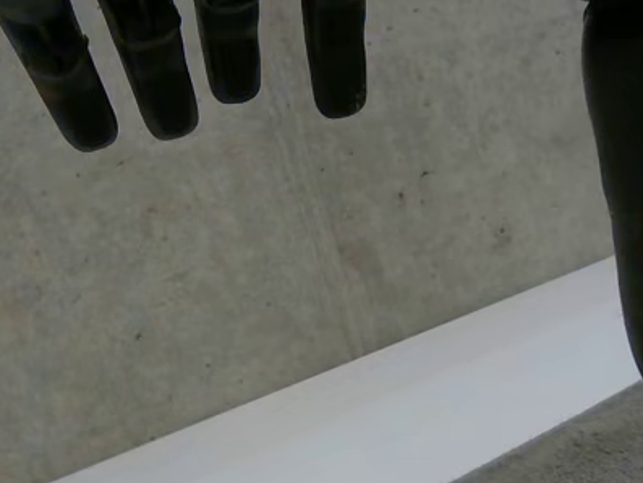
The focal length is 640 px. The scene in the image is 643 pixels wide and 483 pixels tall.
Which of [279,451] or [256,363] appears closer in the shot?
[279,451]

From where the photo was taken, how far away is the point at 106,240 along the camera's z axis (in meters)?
0.607

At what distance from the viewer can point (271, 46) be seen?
668mm

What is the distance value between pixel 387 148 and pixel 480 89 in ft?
0.458

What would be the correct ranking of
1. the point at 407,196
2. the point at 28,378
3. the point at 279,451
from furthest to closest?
the point at 407,196 > the point at 28,378 > the point at 279,451

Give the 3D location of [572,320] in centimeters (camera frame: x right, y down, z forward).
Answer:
(23.9, 7.5, 59.1)

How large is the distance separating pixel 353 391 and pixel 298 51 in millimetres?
354

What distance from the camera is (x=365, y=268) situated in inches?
27.10

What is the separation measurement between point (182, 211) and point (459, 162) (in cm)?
31.6

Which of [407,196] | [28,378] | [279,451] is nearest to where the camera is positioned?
[279,451]

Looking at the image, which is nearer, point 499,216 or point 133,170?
point 133,170

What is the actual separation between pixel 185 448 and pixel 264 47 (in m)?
0.400

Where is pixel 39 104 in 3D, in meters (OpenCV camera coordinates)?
(-0.256, -0.124, 0.598)

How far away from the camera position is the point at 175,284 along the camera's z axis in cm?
62.4

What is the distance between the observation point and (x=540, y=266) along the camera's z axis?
0.759 meters

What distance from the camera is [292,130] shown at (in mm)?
671

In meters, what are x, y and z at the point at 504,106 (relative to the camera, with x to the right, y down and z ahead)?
(0.216, -0.159, 0.754)

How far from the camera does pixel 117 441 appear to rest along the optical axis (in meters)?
0.599

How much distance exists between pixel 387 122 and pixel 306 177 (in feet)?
0.372

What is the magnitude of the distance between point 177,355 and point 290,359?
115 mm

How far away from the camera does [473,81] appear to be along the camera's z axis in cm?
74.3

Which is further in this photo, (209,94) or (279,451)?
(209,94)

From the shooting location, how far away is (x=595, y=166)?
2.610 ft
